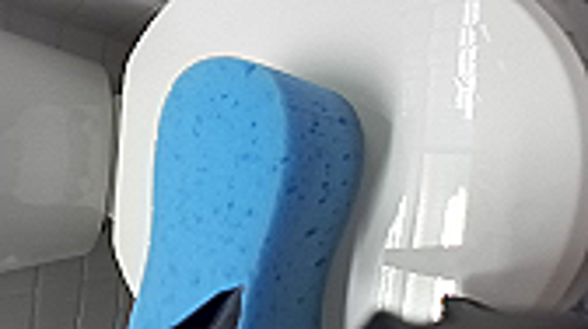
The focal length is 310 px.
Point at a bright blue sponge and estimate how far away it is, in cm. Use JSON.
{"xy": [229, 176], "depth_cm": 14.4}
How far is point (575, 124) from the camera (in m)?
0.110
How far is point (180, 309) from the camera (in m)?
0.159
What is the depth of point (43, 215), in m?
0.452
